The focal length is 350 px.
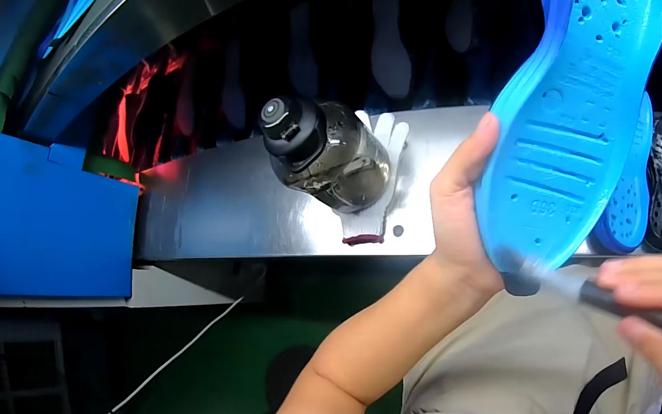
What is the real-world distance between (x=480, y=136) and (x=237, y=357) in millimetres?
1493

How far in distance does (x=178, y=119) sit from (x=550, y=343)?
3.207 feet

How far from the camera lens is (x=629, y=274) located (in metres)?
0.125

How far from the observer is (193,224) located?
73.2 cm

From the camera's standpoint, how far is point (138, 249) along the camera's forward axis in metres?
0.831

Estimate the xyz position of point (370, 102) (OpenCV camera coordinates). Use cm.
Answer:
(6.6, -19.6, 63.7)

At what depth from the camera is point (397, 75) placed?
23.89 inches

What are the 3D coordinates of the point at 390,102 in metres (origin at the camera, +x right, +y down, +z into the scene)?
(0.102, -0.196, 0.630)

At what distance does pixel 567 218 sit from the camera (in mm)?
185

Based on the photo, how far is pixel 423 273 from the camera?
0.737ft

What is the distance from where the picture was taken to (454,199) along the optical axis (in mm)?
190

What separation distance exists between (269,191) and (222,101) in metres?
0.327

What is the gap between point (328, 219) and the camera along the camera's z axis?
58.1 centimetres

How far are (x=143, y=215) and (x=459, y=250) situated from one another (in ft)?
2.838

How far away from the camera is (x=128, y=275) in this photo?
2.518ft

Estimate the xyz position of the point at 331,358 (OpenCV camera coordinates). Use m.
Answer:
(-0.004, 0.131, 0.289)
